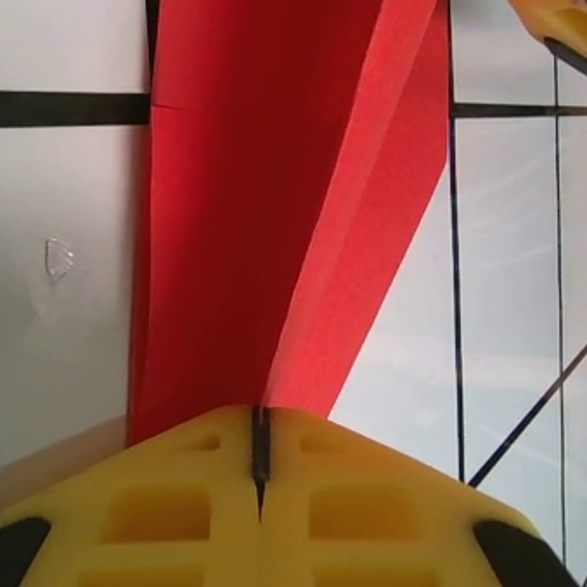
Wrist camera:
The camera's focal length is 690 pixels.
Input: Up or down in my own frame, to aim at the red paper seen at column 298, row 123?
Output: up
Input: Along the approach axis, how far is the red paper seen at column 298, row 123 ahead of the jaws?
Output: 1.0 centimetres
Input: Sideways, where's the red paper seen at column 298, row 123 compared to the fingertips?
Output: 0.4 centimetres right
